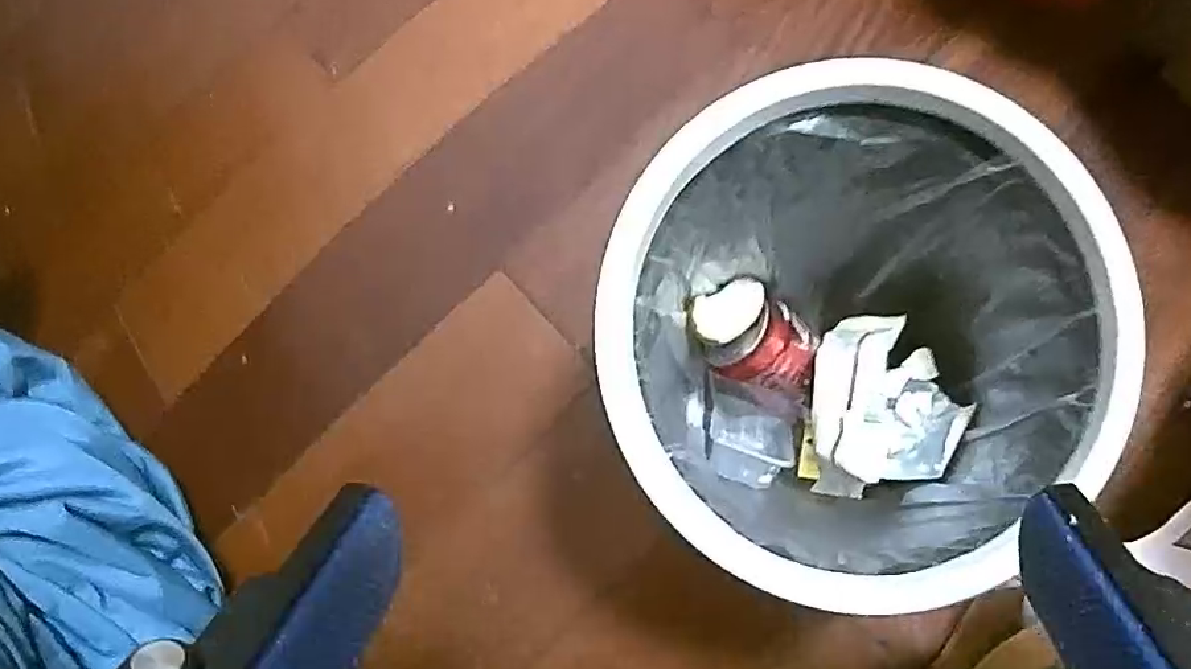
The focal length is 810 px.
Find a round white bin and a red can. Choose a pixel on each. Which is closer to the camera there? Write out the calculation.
Round white bin: at (857, 82), depth ~ 37.5 cm
Red can: at (754, 340), depth ~ 50.0 cm
Comparison: 37.5 < 50.0
Answer: round white bin
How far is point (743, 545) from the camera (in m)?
0.317
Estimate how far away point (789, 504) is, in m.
0.495
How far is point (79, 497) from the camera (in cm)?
38.4
